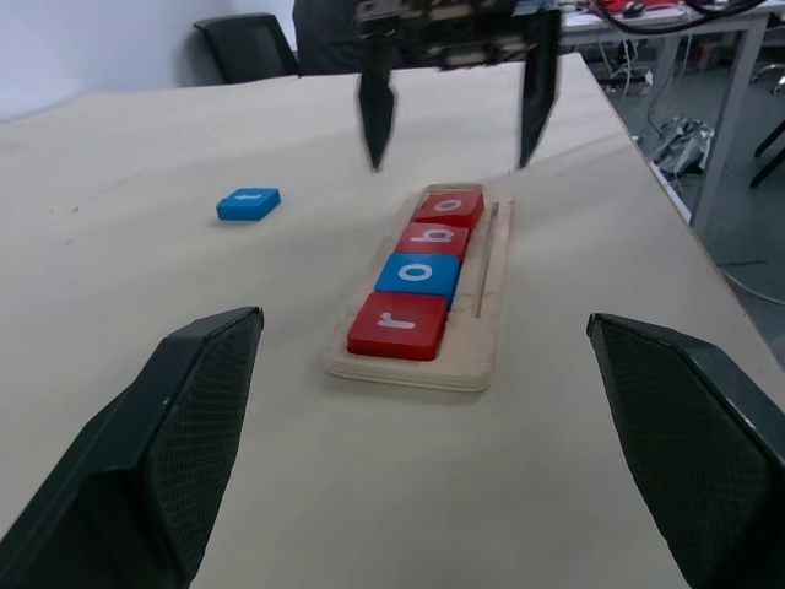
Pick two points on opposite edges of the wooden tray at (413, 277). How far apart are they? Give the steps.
Actual size ≈ 6.0 cm
Endpoints: (363, 272), (502, 288)
Size in the image = √((502 − 363)² + (288 − 272)²) = 140 px
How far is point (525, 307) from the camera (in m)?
0.189
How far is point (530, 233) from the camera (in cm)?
23.8
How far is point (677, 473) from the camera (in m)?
0.072
